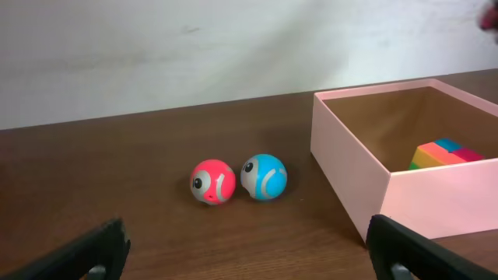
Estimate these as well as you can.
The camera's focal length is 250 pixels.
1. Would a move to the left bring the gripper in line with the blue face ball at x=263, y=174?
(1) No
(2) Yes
1
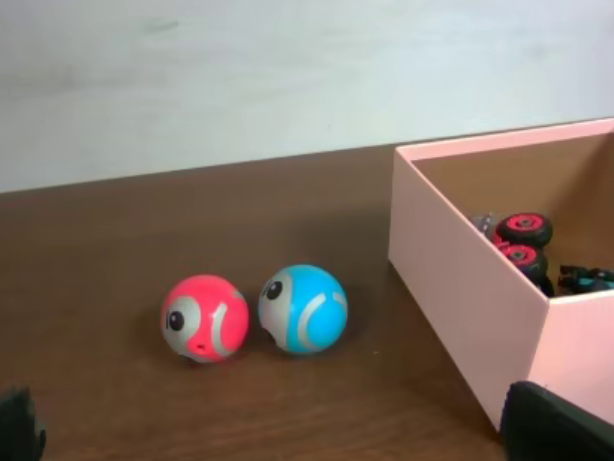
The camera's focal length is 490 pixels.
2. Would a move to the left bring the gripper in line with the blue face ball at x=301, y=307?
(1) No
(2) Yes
1
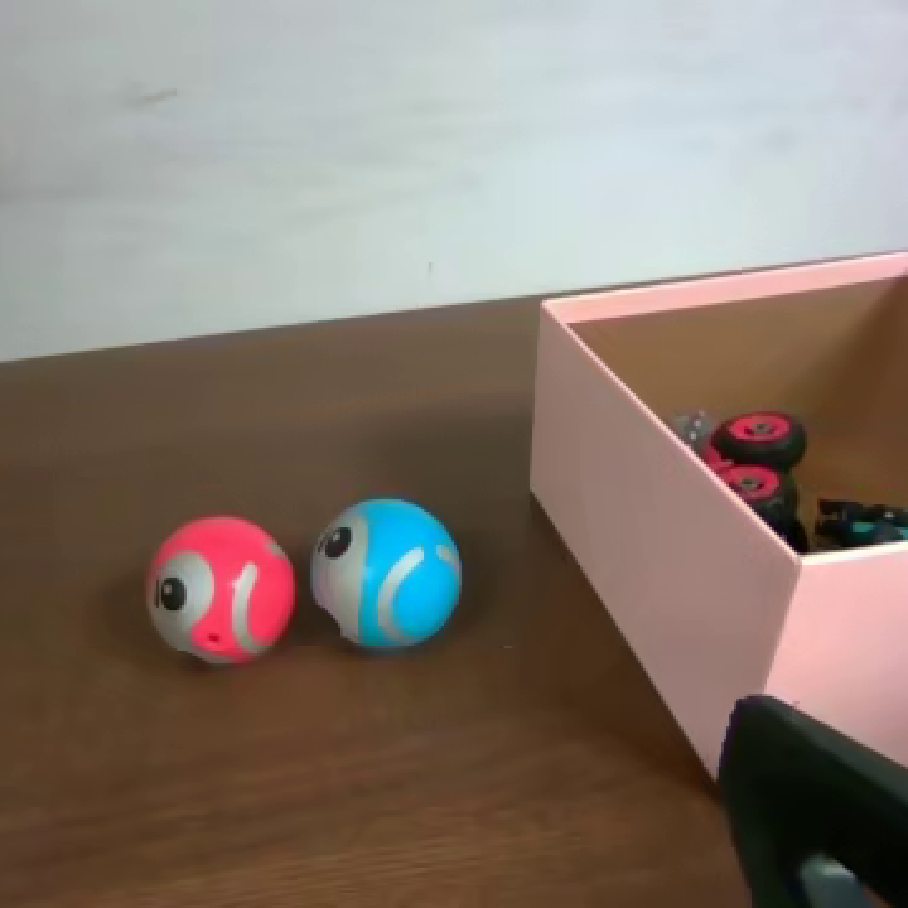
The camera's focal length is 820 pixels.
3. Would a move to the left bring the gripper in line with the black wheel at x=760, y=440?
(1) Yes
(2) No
2
